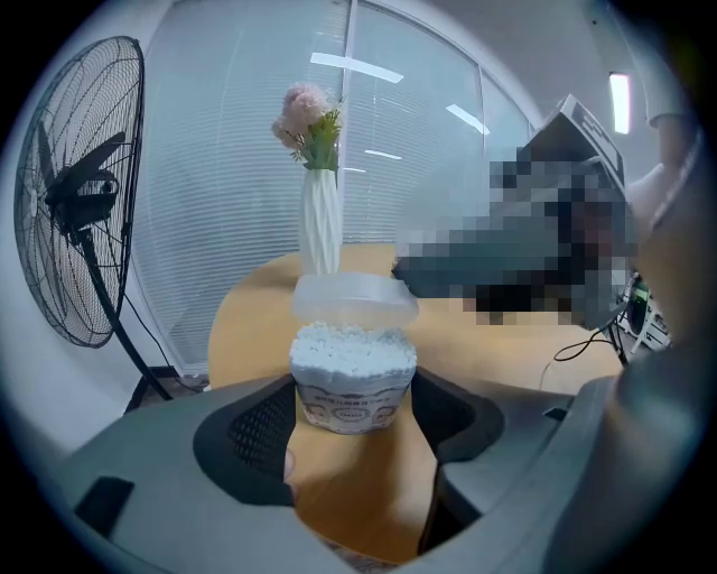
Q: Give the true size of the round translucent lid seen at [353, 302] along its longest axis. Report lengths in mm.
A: close to 70 mm
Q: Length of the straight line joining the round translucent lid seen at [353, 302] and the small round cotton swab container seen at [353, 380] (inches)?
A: That's roughly 1.5 in.
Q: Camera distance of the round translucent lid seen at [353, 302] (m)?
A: 0.083 m or so.
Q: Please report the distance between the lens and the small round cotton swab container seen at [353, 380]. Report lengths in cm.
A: I'd say 7.4 cm.
